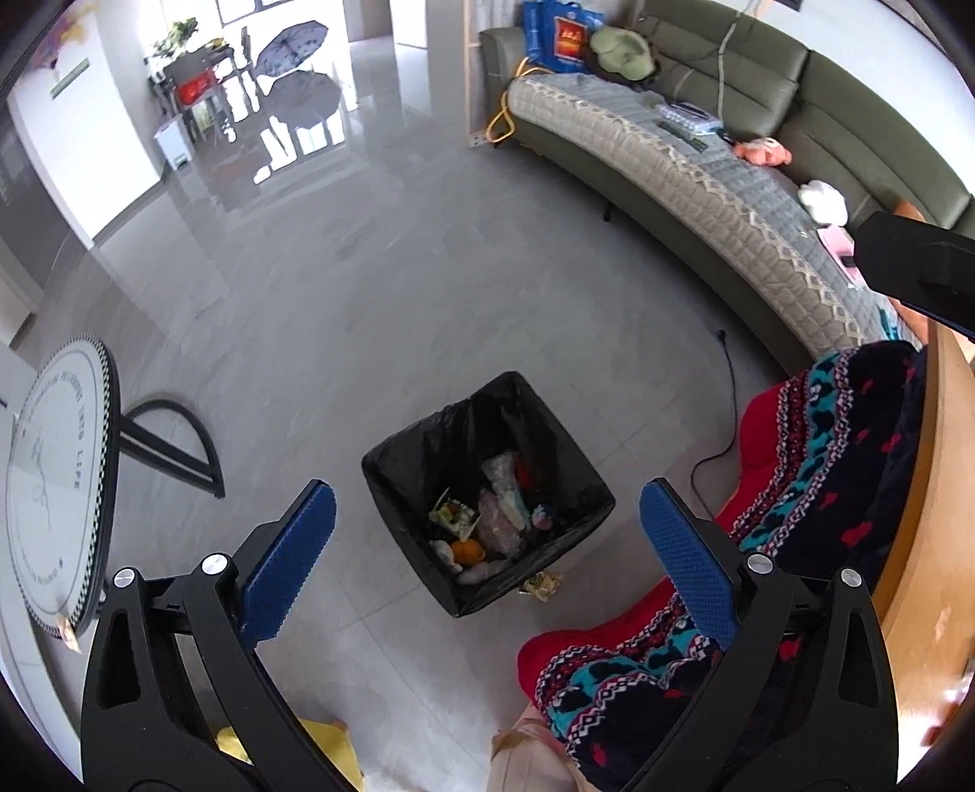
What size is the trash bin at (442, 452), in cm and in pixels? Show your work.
Real size ≈ 32.7 cm
Opposite edges: (434, 413), (539, 571)
Apparent size = sqrt((539 - 434)^2 + (571 - 413)^2) = 190 px
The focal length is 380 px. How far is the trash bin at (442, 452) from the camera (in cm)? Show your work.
Depth = focal length * real size / apparent size = 380 * 32.7 / 190 = 65.4 cm
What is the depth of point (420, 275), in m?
1.108
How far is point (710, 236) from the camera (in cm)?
80.7
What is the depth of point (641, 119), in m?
0.861
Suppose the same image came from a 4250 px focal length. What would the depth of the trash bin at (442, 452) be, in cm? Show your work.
Depth = focal length * real size / apparent size = 4250 * 32.7 / 190 = 731.4 cm
